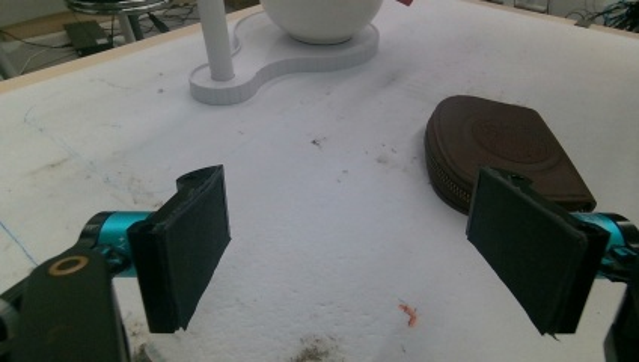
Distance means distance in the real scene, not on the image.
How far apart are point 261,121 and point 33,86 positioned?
0.690 feet

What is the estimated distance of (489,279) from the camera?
6.66 inches

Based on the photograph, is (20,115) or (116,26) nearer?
(20,115)

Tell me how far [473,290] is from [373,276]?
5.1 centimetres

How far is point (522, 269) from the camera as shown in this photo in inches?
3.27

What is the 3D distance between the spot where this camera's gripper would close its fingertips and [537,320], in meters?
0.06

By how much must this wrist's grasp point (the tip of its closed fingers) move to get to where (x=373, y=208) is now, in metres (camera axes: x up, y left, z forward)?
(-0.010, -0.023, 0.087)

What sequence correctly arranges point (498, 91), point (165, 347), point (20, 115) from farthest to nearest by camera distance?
point (498, 91) > point (20, 115) > point (165, 347)

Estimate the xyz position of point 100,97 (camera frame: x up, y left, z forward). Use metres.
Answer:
(0.072, 0.189, 0.280)

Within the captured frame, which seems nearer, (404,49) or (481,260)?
(481,260)

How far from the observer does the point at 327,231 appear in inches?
7.35

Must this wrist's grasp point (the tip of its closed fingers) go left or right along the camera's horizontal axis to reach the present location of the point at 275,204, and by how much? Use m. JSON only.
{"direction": "left", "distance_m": 0.037}

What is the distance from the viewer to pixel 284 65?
1.057 ft

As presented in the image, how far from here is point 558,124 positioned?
0.938 feet

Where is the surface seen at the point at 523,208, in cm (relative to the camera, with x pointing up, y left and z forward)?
(-0.7, -5.2, 8.2)

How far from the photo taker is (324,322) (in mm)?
148

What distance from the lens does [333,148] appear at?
0.24 m

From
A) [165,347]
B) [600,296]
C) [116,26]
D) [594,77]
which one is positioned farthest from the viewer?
[116,26]

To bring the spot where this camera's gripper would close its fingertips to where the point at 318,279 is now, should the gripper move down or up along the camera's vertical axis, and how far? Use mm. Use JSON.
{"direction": "down", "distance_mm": 42}

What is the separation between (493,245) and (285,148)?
16.9cm

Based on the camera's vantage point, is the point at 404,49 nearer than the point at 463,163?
No

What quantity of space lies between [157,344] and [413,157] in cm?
19.2

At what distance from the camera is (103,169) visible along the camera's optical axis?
21.4 centimetres

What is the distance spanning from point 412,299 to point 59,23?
8.010 ft

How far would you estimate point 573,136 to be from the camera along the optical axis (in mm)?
274

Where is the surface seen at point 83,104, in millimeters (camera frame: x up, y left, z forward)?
(64, 197, 271)

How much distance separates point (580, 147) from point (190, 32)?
1.396 feet
